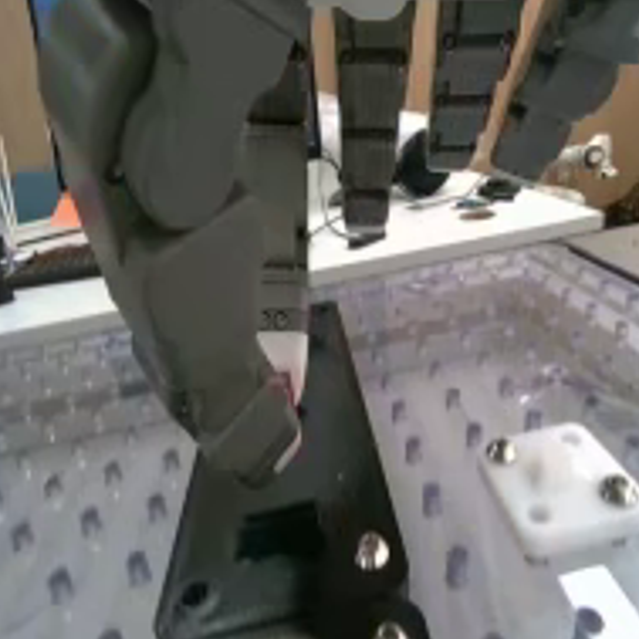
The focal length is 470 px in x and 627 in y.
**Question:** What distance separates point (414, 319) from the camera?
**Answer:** 276 millimetres.

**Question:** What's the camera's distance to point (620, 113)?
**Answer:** 2478 millimetres.

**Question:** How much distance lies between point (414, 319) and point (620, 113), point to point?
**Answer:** 2863 millimetres.

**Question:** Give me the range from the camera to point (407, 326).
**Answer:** 270 millimetres.

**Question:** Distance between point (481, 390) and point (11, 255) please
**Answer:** 1029 millimetres.

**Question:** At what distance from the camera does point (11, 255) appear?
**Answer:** 959 millimetres.

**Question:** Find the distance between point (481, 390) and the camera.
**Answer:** 202 millimetres.

